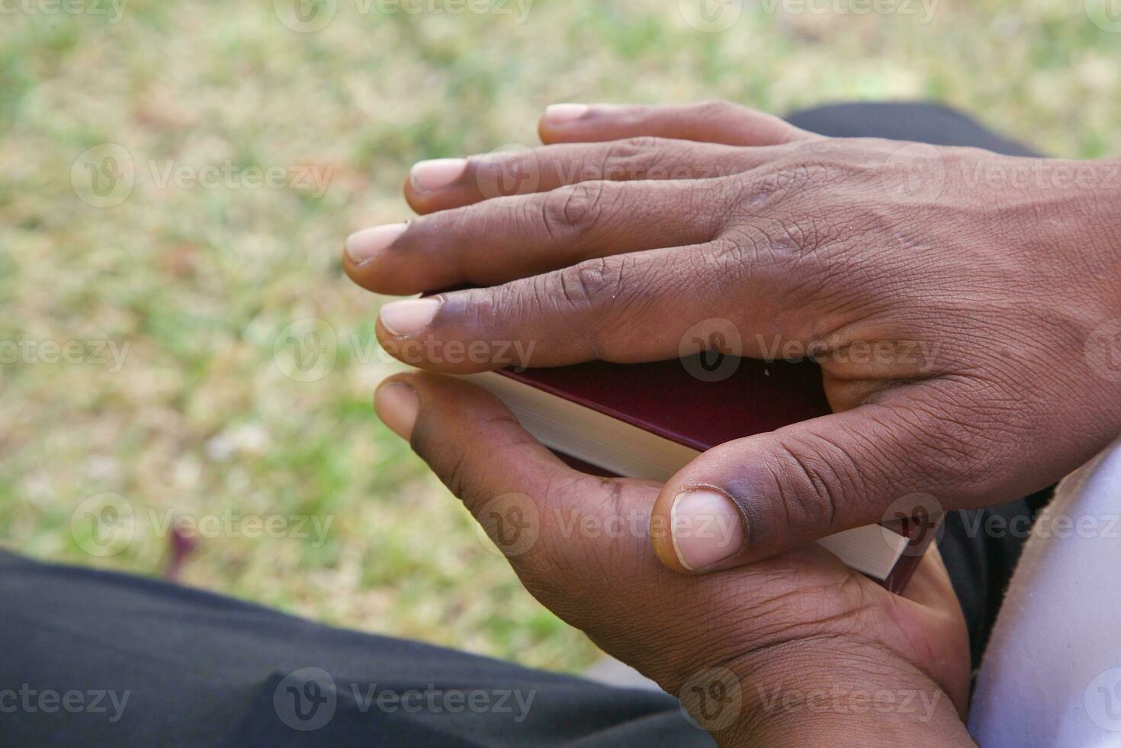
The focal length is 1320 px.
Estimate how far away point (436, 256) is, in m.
0.300
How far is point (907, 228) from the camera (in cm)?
28.4
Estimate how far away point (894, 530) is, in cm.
26.4
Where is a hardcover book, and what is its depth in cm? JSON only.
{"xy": [689, 427], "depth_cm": 27.5}
